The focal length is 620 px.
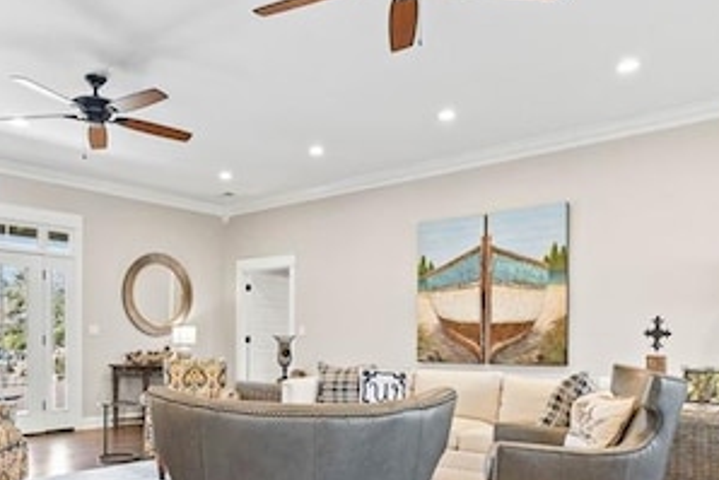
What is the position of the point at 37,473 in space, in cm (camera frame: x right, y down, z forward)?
(-261, 188, 451)

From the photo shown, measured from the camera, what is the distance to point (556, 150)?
637 cm

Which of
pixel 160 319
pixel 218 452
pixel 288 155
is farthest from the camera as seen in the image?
pixel 160 319

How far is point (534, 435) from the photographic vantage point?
371cm

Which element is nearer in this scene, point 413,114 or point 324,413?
point 324,413

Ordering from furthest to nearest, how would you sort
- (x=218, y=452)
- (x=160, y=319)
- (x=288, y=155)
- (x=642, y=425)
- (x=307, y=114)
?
(x=160, y=319) → (x=288, y=155) → (x=307, y=114) → (x=642, y=425) → (x=218, y=452)

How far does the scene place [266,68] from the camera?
4636mm

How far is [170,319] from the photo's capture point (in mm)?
8176

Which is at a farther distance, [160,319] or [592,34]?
[160,319]

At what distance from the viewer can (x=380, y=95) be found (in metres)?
5.23

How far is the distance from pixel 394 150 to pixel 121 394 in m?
4.36

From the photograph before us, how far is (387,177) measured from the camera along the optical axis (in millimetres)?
7451

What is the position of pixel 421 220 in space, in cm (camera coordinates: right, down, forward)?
(62, -14, 714)

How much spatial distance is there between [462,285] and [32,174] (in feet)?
16.0

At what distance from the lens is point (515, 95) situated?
17.4ft

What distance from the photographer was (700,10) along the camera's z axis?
411 cm

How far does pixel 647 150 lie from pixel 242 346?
541cm

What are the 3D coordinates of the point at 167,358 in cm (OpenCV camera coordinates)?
(-172, 106, 525)

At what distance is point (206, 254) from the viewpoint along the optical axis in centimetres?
878

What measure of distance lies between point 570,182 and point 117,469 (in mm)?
4821

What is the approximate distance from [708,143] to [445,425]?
4843mm

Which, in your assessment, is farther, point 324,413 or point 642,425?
point 642,425

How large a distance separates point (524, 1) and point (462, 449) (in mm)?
2813
